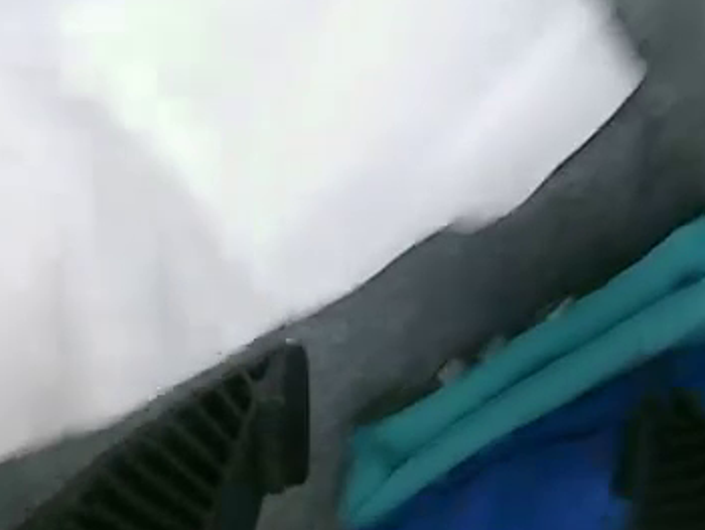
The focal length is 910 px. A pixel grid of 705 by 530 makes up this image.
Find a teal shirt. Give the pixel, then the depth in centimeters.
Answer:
[633, 317], 25.3 centimeters

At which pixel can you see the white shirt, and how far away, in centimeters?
(150, 85), 23.6 centimeters

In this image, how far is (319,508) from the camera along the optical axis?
0.916 ft

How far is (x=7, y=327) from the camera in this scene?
0.794 feet

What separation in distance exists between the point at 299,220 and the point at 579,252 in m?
0.09

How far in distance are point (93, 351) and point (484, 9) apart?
0.471 ft

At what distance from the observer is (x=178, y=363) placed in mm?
256

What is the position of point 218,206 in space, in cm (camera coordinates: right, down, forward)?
(-3.7, -1.6, 24.8)

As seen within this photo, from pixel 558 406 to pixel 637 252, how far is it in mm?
60

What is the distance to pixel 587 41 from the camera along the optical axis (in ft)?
0.86

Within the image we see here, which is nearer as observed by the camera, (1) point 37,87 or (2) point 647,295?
(1) point 37,87

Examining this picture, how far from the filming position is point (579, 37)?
0.856 ft

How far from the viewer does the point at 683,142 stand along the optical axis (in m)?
0.28

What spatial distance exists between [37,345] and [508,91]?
0.487 feet

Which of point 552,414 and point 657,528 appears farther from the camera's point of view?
point 552,414

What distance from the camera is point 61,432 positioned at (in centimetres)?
25.2

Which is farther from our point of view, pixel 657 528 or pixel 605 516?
pixel 605 516

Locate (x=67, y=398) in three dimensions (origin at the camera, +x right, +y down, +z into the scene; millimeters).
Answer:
(-77, 36, 250)

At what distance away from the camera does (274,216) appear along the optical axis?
253mm
